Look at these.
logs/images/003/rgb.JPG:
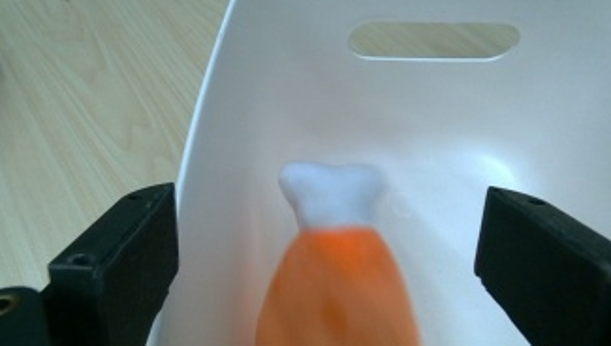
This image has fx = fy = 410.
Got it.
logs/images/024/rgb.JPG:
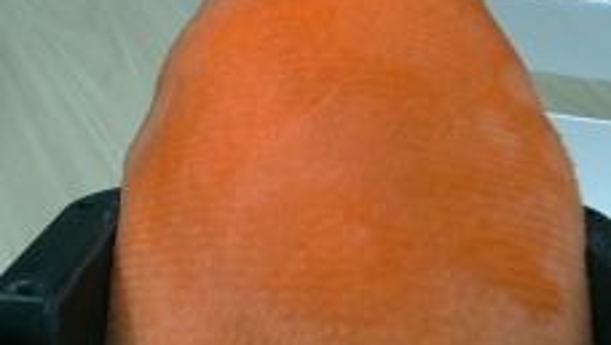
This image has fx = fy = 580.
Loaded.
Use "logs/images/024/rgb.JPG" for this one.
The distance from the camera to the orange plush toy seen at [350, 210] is 6.9 cm.
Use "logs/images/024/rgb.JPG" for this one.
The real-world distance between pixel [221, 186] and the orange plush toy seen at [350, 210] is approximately 1.6 cm.
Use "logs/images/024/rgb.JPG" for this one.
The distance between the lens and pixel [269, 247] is 6.9 cm.
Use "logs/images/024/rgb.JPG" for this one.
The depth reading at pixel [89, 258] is 7.5 cm.
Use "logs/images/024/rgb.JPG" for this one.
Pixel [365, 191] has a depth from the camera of 7.0 cm.
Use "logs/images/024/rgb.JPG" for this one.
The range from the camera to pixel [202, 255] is 7.1 cm.
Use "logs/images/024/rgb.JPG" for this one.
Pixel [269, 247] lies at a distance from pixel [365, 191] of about 1.3 cm.
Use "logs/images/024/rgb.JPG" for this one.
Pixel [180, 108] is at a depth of 8.0 cm.
